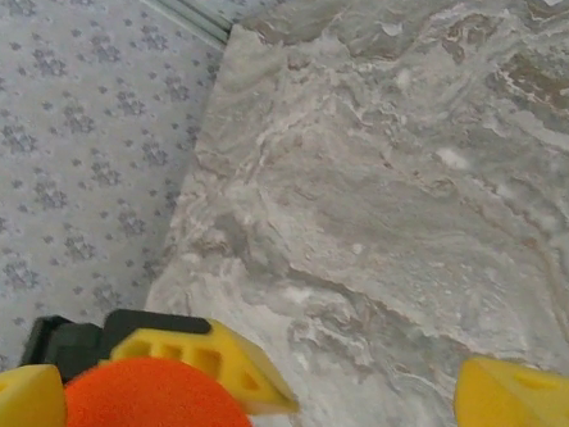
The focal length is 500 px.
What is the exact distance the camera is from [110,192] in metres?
0.741

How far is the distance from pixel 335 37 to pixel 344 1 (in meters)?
0.050

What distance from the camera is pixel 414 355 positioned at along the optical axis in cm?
39.2

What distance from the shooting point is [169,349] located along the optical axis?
0.167m

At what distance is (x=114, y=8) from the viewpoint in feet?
2.404

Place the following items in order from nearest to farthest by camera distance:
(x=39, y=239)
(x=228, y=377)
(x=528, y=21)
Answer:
(x=228, y=377) → (x=528, y=21) → (x=39, y=239)

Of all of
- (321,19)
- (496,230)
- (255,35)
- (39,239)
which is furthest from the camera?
(255,35)

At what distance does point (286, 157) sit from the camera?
586 millimetres

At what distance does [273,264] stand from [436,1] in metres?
0.312

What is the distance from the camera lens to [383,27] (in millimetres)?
536

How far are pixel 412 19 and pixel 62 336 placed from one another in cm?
46.1

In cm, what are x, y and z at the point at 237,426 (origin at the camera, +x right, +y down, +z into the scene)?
(-0.9, 4.2, 10.0)

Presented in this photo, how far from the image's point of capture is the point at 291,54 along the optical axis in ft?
2.120

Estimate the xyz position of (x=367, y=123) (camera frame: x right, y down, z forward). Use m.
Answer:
(0.083, -0.091, 0.507)

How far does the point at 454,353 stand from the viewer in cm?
37.1

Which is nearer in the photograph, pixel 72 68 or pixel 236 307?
pixel 236 307

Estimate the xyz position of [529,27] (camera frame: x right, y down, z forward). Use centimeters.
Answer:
(19.8, -15.0, 40.9)

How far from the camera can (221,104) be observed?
743 mm

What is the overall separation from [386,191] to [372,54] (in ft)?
0.547

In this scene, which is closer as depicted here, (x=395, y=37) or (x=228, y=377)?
(x=228, y=377)

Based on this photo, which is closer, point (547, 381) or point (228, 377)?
point (547, 381)

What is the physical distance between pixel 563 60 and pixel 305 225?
0.268m

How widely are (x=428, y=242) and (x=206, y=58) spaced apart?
1.885ft
